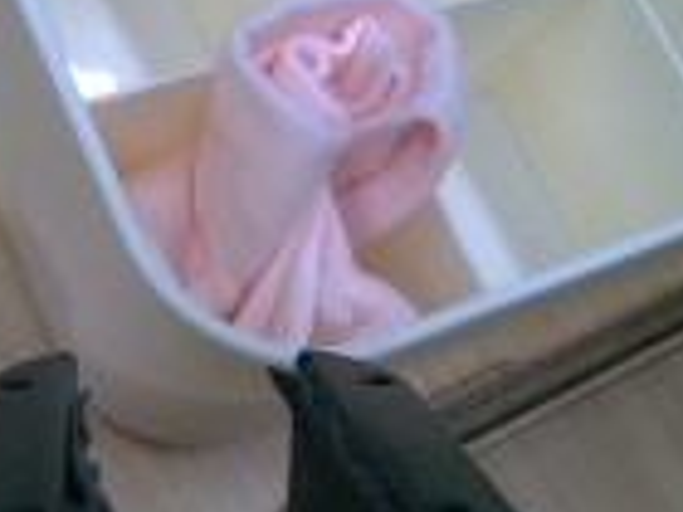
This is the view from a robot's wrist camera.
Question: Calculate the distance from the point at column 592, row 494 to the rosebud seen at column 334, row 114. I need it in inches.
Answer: 4.4 in

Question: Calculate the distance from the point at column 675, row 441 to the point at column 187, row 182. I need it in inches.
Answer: 5.1 in

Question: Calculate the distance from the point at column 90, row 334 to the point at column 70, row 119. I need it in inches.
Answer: 1.9 in

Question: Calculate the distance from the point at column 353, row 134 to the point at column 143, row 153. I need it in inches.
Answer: 1.8 in

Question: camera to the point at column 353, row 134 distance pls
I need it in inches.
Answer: 6.9 in

